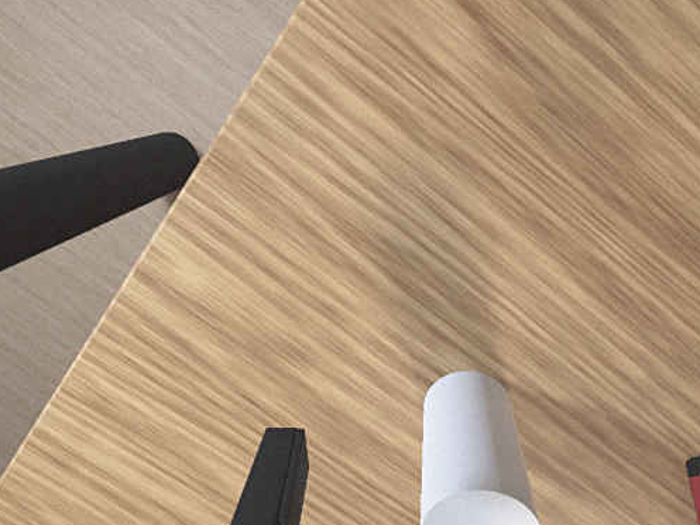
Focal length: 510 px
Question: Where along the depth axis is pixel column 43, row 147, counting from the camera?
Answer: Looks like 869 millimeters.

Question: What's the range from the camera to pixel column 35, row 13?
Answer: 795 millimeters, roughly.

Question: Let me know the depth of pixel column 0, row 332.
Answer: I'd say 1017 millimeters.

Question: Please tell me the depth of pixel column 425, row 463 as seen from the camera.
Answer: Pixel column 425, row 463 sits about 182 millimeters away.

